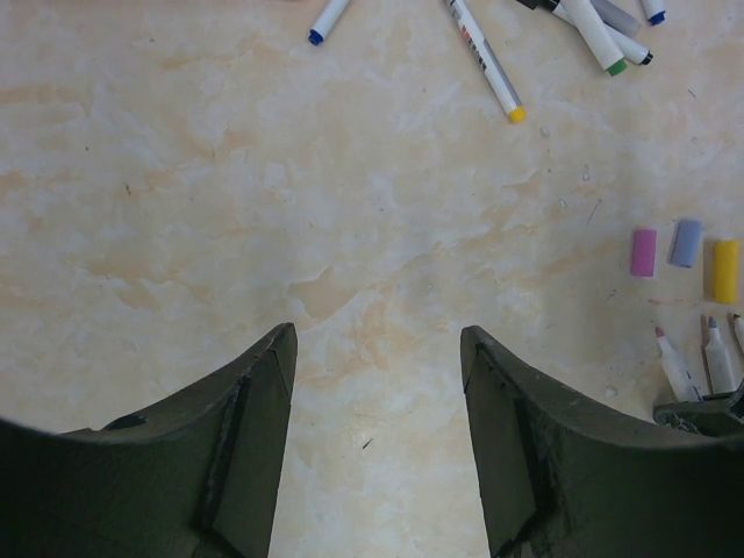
In gripper-forward terms, how far away is the blue cap at 688,237 from the tips (cm)? Digits only. Answer: 13.1
Need the left-right offset of the blue cap at 688,237 wrt the fingertips. In cm, please. Answer: right 20.1
Lateral offset, tool tip to the yellow cap at 722,262 (cm)? Answer: right 22.3
How far must I translate sideways so my jaws align with the pen at 471,31 (cm)? Answer: right 5.5
What's the straight-line gap from fingertip to the pink cap at 644,237 (cm)? Digits only. Answer: 22.9
In gripper-forward terms, how far away is the green cap at 619,66 from the tips (cm)? Digits only. Answer: 19.9
How far sideways must you move the gripper to be aligned with the green cap at 619,66 (cm)? Answer: right 14.6
